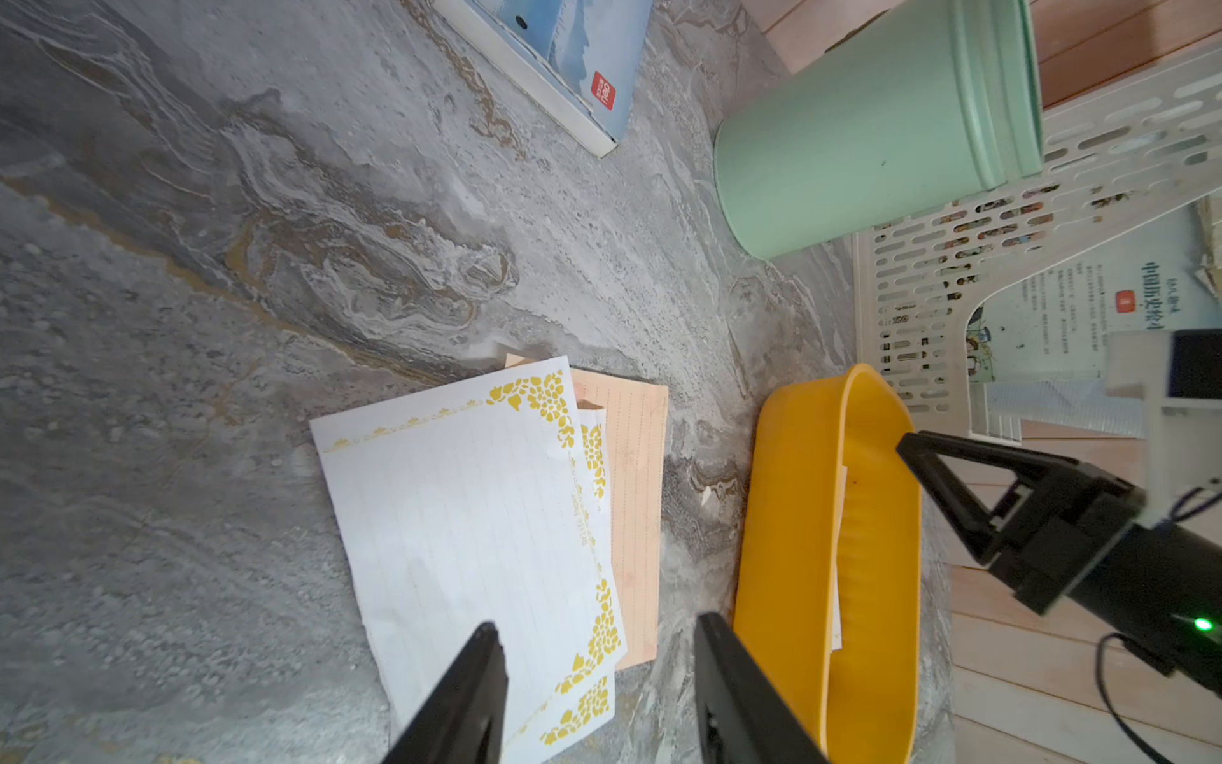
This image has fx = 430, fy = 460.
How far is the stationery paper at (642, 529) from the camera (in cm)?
21.6
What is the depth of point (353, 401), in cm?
14.8
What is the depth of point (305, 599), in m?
0.135
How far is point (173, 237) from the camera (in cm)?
12.3
